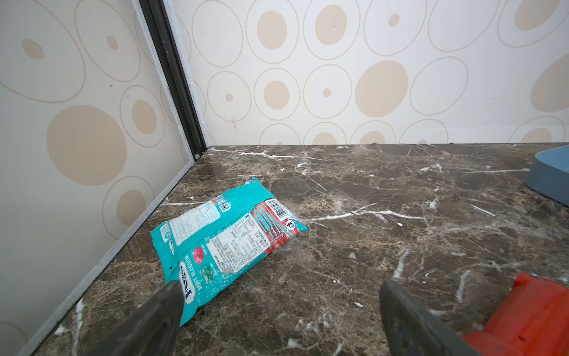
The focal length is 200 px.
Does the teal packet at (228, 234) lie left or right of the jaws?
Left.
How far is the teal packet in front of your fingers, counting only the direction they point? Answer in centimetres.
11.8 cm.
